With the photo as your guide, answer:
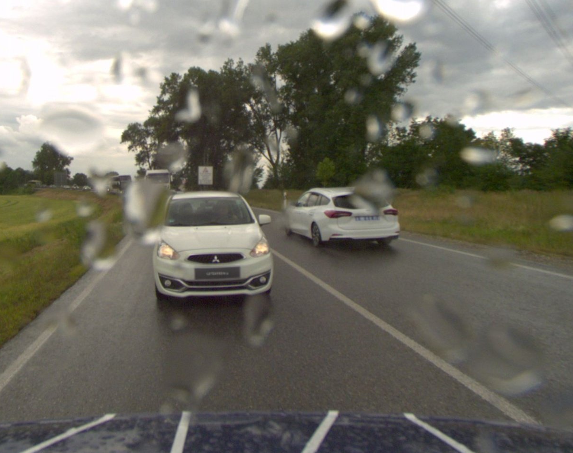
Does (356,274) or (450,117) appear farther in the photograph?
(450,117)

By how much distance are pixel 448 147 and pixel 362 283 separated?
55.4m

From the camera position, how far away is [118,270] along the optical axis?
8.65 metres

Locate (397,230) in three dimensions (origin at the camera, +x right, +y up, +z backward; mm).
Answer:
(2001, -54, -9150)

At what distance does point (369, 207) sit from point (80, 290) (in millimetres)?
5706

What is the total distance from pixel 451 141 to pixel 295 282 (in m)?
57.7

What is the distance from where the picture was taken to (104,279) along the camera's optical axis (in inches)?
305

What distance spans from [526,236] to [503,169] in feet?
129

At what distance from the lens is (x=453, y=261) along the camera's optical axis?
9.67m

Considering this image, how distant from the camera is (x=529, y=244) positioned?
486 inches

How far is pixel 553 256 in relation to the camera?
11455 mm

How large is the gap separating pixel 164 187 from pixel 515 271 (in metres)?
39.0

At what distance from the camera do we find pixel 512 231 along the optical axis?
1425 cm

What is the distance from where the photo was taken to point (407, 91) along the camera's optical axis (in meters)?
78.9

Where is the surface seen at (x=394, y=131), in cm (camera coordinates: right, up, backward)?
(1760, 1675, -8099)

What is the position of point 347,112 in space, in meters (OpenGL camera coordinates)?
(9.23, 18.97, -74.84)

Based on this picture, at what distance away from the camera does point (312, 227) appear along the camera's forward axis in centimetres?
1098

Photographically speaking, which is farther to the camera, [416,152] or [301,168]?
[301,168]

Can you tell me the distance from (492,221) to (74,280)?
46.3 feet

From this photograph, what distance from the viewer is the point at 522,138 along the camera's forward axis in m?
57.4

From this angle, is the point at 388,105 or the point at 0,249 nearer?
the point at 0,249

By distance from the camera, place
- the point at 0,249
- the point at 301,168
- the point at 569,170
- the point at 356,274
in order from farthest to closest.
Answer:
1. the point at 301,168
2. the point at 569,170
3. the point at 0,249
4. the point at 356,274

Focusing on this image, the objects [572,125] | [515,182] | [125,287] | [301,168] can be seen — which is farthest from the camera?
[301,168]
